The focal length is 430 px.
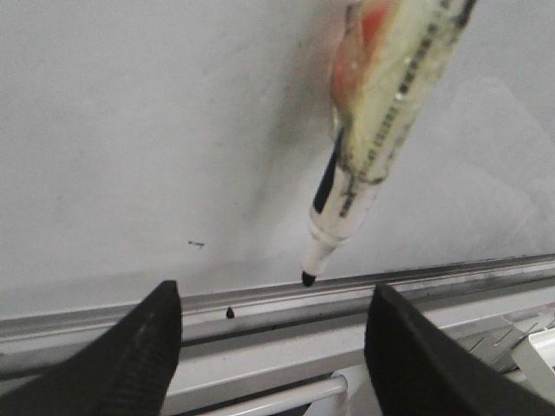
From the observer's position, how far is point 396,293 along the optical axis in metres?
0.106

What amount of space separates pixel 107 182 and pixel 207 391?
0.123 metres

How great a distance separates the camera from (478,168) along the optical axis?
0.165m

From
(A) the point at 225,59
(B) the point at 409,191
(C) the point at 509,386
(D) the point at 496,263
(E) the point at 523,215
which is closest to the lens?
(C) the point at 509,386

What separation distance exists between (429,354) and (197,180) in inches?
2.65

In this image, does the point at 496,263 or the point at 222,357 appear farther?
the point at 496,263

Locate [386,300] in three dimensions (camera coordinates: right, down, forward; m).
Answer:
(0.025, 0.026, 0.101)

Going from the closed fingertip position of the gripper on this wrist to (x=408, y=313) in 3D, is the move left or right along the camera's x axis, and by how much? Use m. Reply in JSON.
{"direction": "right", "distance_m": 0.029}

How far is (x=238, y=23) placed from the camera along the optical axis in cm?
8.9

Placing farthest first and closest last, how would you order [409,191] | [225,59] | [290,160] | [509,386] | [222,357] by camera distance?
[222,357], [409,191], [290,160], [225,59], [509,386]

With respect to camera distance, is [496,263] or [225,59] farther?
[496,263]

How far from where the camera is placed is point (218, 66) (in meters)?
0.093

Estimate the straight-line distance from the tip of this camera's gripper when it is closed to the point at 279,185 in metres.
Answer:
0.036

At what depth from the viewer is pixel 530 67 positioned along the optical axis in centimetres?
13.7

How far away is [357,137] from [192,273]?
2.90 inches

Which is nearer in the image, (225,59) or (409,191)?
(225,59)

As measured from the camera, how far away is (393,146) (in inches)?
3.67

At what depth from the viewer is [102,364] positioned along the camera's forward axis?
0.239 feet

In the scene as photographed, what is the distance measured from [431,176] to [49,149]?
12.3 centimetres

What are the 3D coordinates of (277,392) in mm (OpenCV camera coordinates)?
(0, 117, 250)

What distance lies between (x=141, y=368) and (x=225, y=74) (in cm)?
6.2

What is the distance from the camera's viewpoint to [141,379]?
80mm

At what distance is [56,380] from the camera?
2.67 inches

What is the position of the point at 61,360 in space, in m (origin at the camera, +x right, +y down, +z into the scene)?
(-0.067, 0.052, 0.133)

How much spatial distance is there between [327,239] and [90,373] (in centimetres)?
6.3

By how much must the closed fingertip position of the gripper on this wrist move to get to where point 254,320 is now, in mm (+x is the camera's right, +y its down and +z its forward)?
(-9, 17, 48)

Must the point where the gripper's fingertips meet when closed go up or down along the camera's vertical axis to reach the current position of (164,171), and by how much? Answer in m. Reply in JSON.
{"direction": "up", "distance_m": 0.038}
